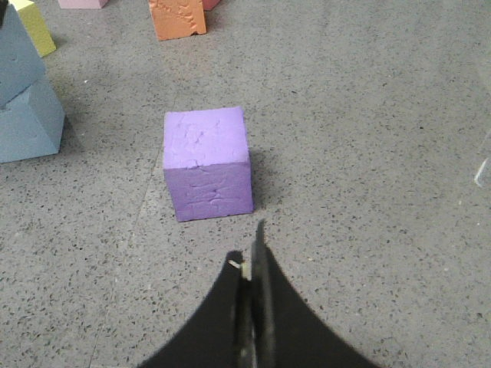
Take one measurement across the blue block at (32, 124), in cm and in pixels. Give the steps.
Actual span ~ 6.5 cm
Edge pixels: (32, 85), (32, 156)
Apparent span = 156 - 85 = 71 px
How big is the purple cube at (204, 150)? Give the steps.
Actual span ~ 8.1 cm
Edge pixels: (199, 110), (213, 217)
Apparent span = sqrt((213 - 199)**2 + (217 - 110)**2) = 108 px
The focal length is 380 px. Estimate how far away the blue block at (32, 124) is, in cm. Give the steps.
Distance = focal length * actual span / apparent span = 380 * 6.5 / 71 = 34.8 cm
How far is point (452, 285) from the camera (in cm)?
24.5
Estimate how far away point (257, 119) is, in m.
0.368
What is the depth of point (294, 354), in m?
0.064
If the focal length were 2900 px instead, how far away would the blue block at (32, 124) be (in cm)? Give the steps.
Distance = focal length * actual span / apparent span = 2900 * 6.5 / 71 = 265.5 cm
